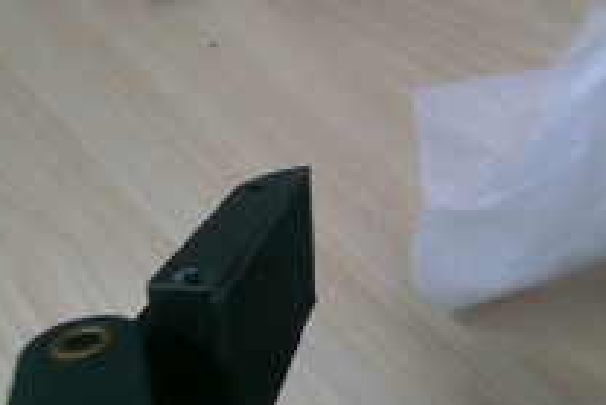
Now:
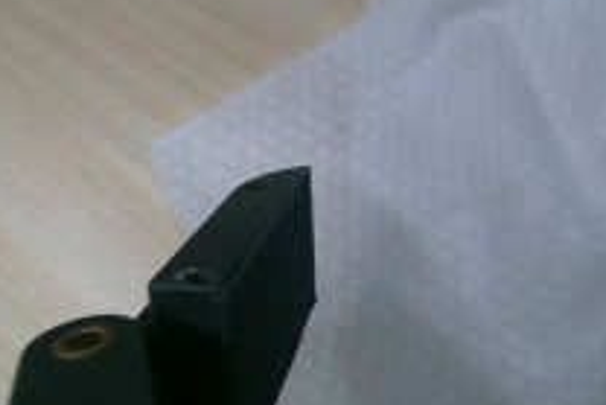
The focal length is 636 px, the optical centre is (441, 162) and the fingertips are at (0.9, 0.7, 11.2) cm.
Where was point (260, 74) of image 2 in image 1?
[497, 48]
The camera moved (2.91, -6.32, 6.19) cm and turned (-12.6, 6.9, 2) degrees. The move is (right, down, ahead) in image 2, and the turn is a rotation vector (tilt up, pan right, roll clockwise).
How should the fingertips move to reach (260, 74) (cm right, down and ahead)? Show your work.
Same point in image 1: (497, 48)
Lens distortion: small
Without the rotation = (497, 48) rotated by (12.6, -6.9, -2) degrees = (414, -105)
Shift in y = -105 − 74 = -179 px
Pixels from centre = -105 − 162 = -267 px
Depth = (focal length × move down − pixels from centre × move ahead) / shift = (636 × (-6.32) − (-267) × 6.19) / (-179) = (-4019.52 − (-1652.73)) / (-179) = -2366.79 / (-179) = 13.2 cm
Right of the camera = (x − centre x) × depth / focal length = (260 − 441) × 13.2 / 636 = -3.8 cm
Down from the camera = (y − centre y) × depth / focal length = (74 − 162) × 13.2 / 636 = -1.8 cm
Offset = (right, down, depth) − fingertips = (-3.8, -1.8, 13.2) − (0.9, 0.7, 11.2) = (-4.7, -2.5, 2.0) cm
Between the fingers? no
